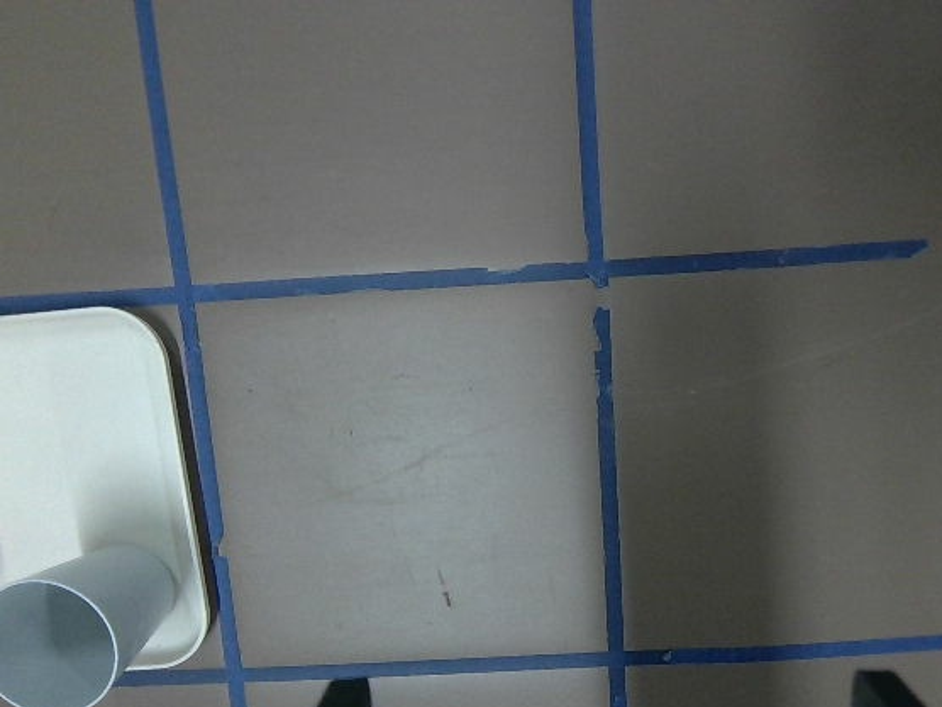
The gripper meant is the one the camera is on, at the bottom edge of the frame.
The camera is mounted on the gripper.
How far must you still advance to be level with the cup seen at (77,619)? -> 11.4 inches
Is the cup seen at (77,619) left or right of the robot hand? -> left
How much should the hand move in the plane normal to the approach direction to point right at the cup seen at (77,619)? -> left 11.5 inches / down 3.9 inches
